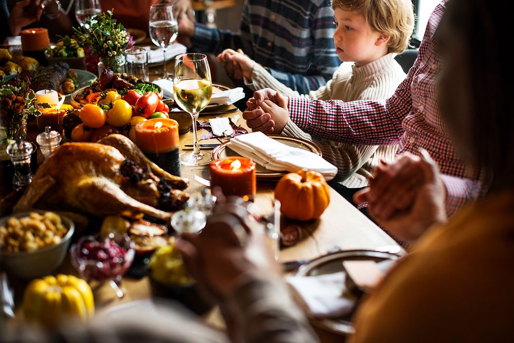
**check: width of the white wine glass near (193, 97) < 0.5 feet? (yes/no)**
Yes

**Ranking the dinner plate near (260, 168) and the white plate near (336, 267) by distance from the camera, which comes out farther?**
dinner plate

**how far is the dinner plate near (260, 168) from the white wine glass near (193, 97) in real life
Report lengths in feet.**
0.7

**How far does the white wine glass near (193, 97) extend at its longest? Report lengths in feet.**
0.8

